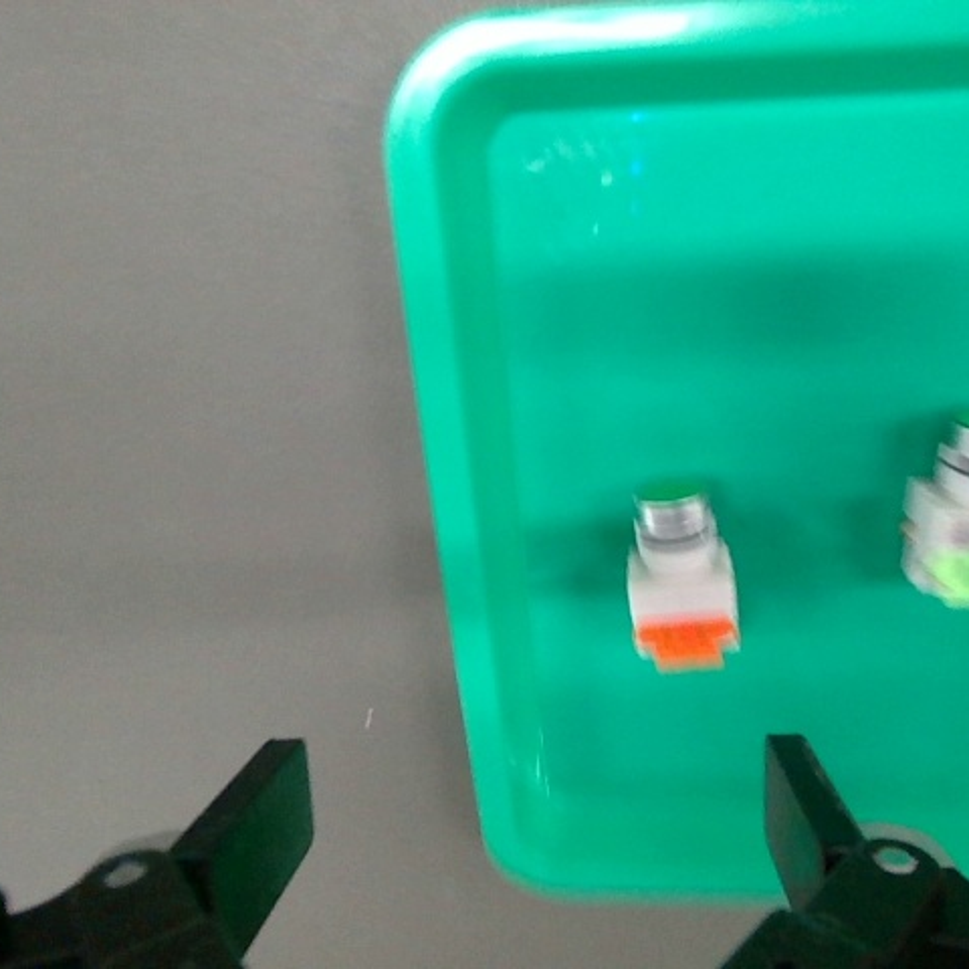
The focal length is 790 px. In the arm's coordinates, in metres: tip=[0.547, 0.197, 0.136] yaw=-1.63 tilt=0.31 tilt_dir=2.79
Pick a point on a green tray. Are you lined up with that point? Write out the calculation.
Green tray: pixel (729, 243)
Where the gripper would land: (595, 517)
Error right in the image ≈ 0.044 m
Error up in the image ≈ 0.099 m
Image right, in the arm's axes = (cos(yaw), sin(yaw)) = (cos(-1.63), sin(-1.63)) = (-0.059, -0.998)
Image up, in the arm's axes = (-sin(yaw), cos(yaw)) = (0.998, -0.059)
Move = error right × image right + error up × image up = 0.044 × (-0.059, -0.998) + 0.099 × (0.998, -0.059) = (0.096, -0.050) m
Goal = tip + move = (0.547, 0.197) + (0.096, -0.050) = (0.643, 0.147) m
Length of the move = √(0.096² + (-0.050)²) = 0.108 m
Lined up (within 0.02 m)? 0.108 ≥ 0.02, so no
